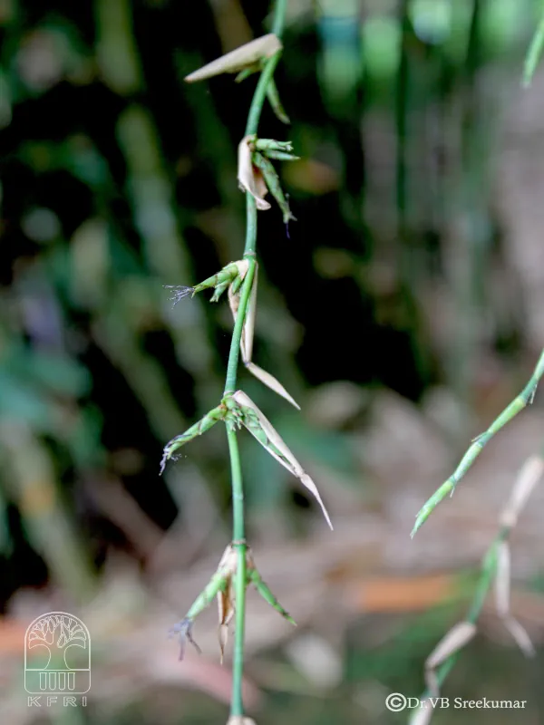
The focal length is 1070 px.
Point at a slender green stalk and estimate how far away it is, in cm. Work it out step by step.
Location: (240, 573)
Edges: (232, 429), (240, 714)
Size in pixels = √((240 - 232)² + (714 - 429)²) = 285 px
True size ≈ 5.3 cm
Distance from the camera = focal length × true size / size in pixels = 1070 × 5.3 / 285 = 19.9 cm
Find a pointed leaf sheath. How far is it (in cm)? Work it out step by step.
Location: (250, 337)
Edges: (236, 281), (299, 410)
Size in pixels = √((299 - 236)² + (410 - 281)²) = 144 px
True size ≈ 2.7 cm
Distance from the camera = focal length × true size / size in pixels = 1070 × 2.7 / 144 = 20.1 cm
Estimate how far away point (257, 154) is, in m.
0.207
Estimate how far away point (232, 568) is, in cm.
19.9
